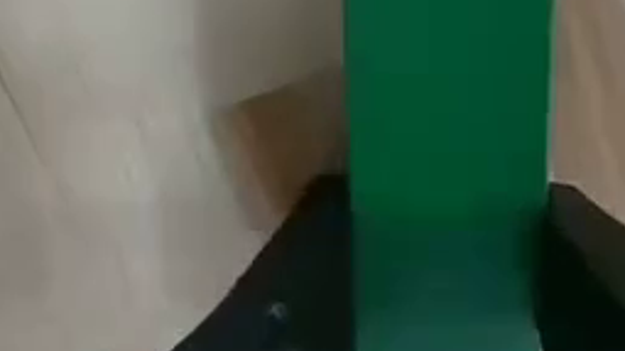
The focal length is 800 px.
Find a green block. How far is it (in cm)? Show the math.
Position in the image: (447, 8)
Endpoints: (354, 229), (537, 229)
Span in the image = 537 - 354 = 183 px
True span ≈ 2.2 cm
Distance = focal length · true span / span in the image = 800 · 2.2 / 183 = 9.6 cm
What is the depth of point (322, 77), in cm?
9.9
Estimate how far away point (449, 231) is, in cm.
9.4
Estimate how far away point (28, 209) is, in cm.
10.0
